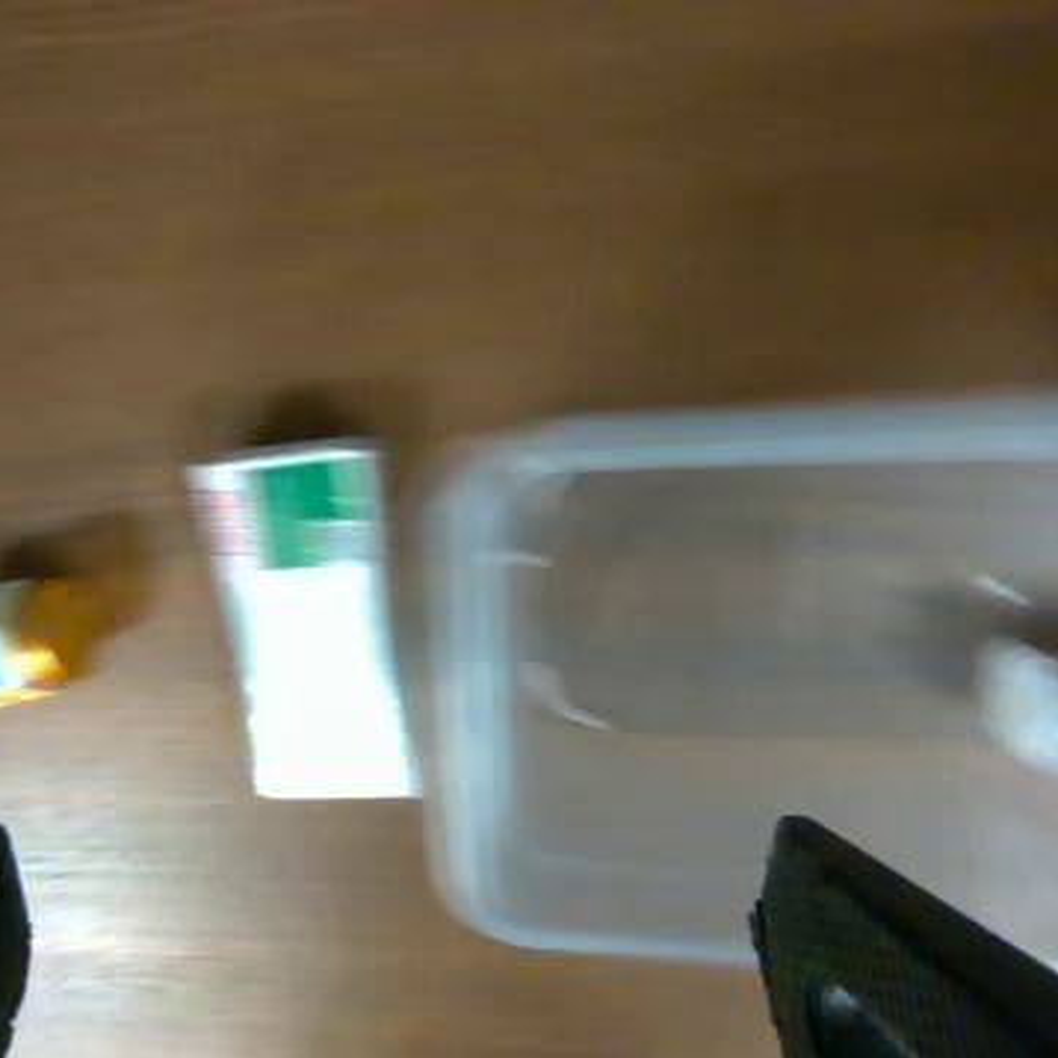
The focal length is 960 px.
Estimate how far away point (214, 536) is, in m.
0.343
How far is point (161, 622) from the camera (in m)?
0.356
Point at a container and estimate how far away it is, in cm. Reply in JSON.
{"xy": [731, 580], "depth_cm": 31.2}
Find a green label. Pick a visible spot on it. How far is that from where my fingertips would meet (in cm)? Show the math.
Where the fingertips would meet: pixel (392, 873), depth ≈ 9.5 cm
Green label: pixel (311, 497), depth ≈ 30.1 cm
Forward = object depth - fingertip depth = 30.1 - 9.5 = 20.6 cm
Right of the fingertips ≈ -2.7 cm
Down from the fingertips ≈ -4.5 cm
Straight-line distance = √(forward² + right² + down²) = √(20.6² + (-2.7)² + (-4.5)²) = 21.3 cm
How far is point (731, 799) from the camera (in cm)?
33.2
